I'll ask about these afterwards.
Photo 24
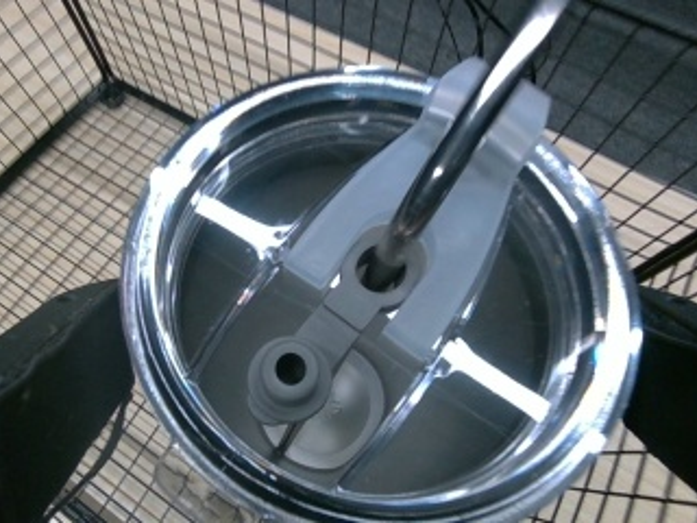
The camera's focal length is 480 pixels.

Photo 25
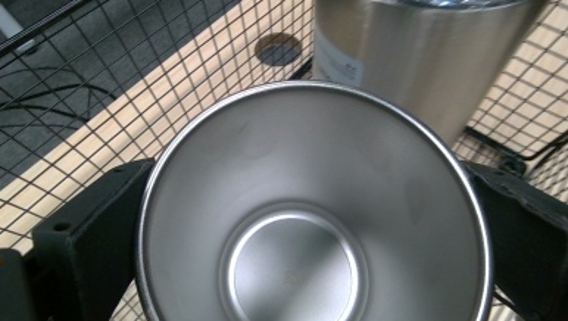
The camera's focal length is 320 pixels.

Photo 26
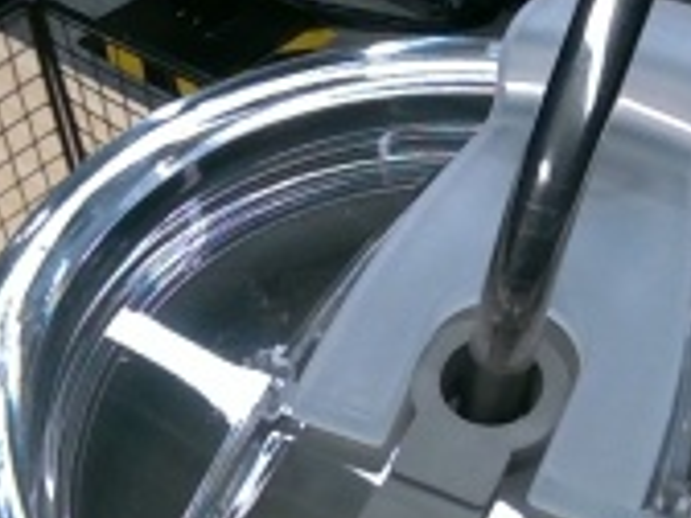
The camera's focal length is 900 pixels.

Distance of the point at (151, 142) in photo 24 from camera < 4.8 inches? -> no
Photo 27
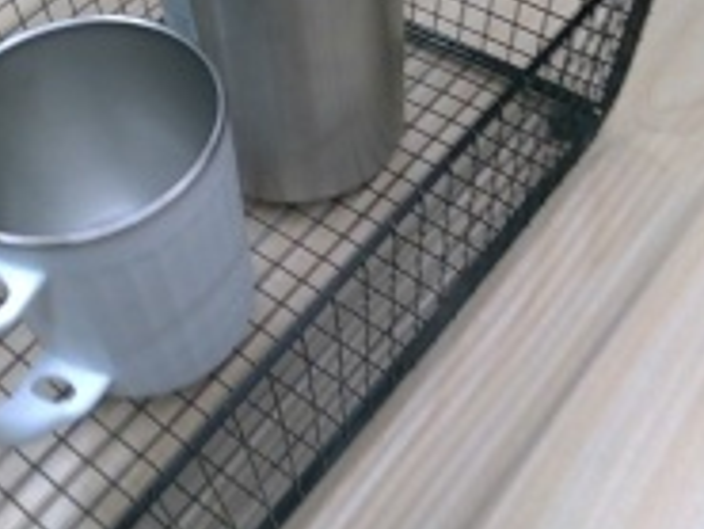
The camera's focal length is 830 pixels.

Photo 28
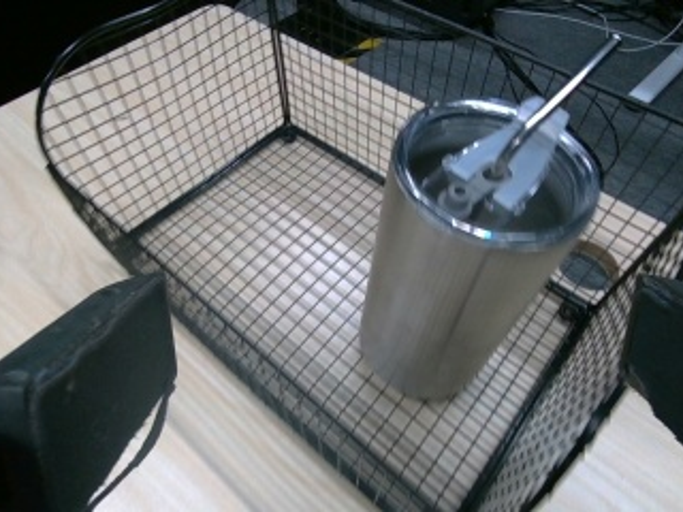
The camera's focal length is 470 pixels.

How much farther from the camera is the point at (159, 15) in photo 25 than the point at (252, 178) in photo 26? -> 46.0 inches
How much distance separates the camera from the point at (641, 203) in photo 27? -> 13.6 inches
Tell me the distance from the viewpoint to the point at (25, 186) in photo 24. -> 10.7 inches
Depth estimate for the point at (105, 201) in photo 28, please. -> 16.1 inches
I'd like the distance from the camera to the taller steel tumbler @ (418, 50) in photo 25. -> 4.4 inches
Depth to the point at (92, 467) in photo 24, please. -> 8.0 inches
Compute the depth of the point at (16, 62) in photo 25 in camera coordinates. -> 45.6 inches
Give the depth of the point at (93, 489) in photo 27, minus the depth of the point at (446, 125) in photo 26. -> 6.5 inches
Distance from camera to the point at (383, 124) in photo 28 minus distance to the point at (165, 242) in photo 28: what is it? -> 3.2 inches
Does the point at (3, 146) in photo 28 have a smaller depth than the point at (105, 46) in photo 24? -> no
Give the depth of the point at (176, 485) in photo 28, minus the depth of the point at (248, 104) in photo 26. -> 6.7 inches
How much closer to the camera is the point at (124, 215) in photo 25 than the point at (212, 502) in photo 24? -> 5.4 inches
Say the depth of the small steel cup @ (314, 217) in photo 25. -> 4.8 inches
